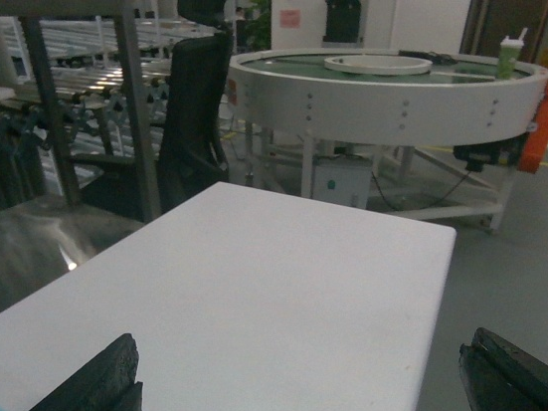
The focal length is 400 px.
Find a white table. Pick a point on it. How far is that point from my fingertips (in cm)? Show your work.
Where the fingertips would meet: pixel (304, 340), depth ≈ 10.0 cm
White table: pixel (271, 298), depth ≈ 53.6 cm
Forward = object depth − fingertip depth = 53.6 − 10.0 = 43.6 cm
Right of the fingertips ≈ -0.7 cm
Down from the fingertips ≈ 4.3 cm
Total distance = √(forward² + right² + down²) = √(43.6² + (-0.7)² + 4.3²) = 43.8 cm
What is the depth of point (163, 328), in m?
0.481
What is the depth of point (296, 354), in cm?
44.5
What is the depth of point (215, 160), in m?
1.596
